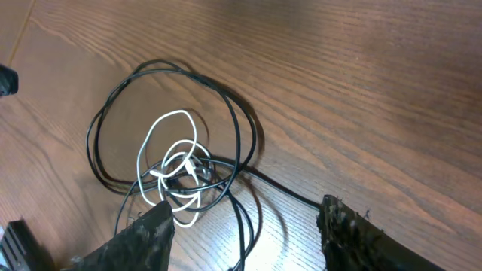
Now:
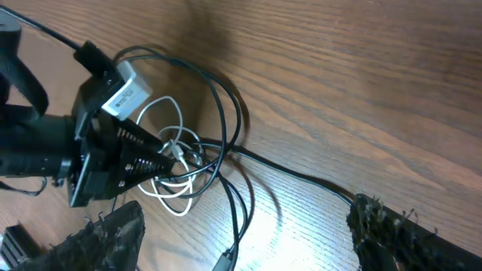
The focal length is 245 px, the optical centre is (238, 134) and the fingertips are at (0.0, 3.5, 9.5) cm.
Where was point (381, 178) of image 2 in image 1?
[391, 214]
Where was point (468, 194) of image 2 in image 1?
[478, 240]
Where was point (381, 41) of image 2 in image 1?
[399, 81]
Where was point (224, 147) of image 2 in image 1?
[236, 166]
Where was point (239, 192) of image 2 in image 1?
[247, 212]
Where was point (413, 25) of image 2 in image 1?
[431, 70]
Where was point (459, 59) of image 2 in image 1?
[475, 107]
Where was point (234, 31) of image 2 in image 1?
[257, 56]
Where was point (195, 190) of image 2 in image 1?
[202, 204]
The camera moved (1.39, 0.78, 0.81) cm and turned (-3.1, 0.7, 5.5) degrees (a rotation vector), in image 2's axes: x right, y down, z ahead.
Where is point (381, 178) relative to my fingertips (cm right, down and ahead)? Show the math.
Same point in image 1: (391, 214)
Lens distortion: small
With the camera's turn undone = (391, 214) rotated by (3.1, -0.7, -5.5) degrees = (391, 185)
Shift in x = 391 - 381 = 10 px
Pixels from centre = 391 - 238 = 153 px
Depth = (focal length * move right - pixels from centre * move ahead) / shift = (245 * 1.39 - 153 * 0.81) / 10 = (340.55 - 123.93) / 10 = 216.62 / 10 = 21.7 cm
Right of the camera ~ 12.8 cm
Down from the camera ~ 4.0 cm
Offset = (right, down, depth) - fingertips = (12.8, 4.0, 21.7) - (0.0, 3.5, 9.5) = (12.8, 0.5, 12.2) cm
If I closed now, would that point be between the fingertips? no
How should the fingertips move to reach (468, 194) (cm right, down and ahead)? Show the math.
Same point in image 1: (478, 240)
Lens distortion: small
With the camera's turn undone = (478, 240) rotated by (3.1, -0.7, -5.5) degrees = (476, 201)
Shift in x = 476 - 468 = 8 px, too small to triangulate
Estimated depth ~ 18.8 cm
Right of the camera ~ 17.8 cm
Down from the camera ~ 4.7 cm
Offset = (right, down, depth) - fingertips = (17.8, 4.7, 18.8) - (0.0, 3.5, 9.5) = (17.8, 1.2, 9.3) cm
If I closed now, would that point be between the fingertips? no
